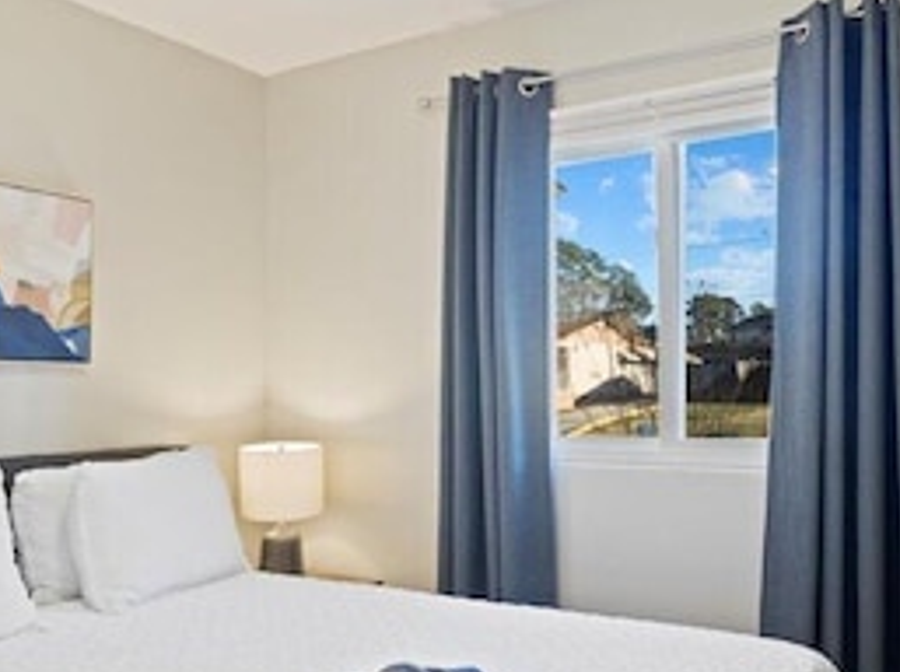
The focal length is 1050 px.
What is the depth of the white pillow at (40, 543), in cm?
294.3
